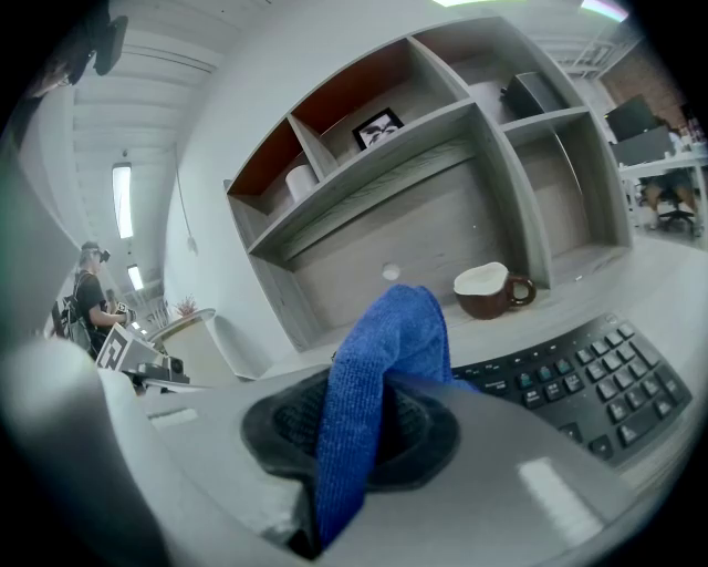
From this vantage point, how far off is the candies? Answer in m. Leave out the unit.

not in frame

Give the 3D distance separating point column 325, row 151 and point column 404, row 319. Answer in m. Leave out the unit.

0.446

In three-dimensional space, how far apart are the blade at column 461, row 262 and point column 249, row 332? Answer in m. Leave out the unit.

not in the image

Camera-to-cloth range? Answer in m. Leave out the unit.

0.077

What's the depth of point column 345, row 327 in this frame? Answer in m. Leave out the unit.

0.509

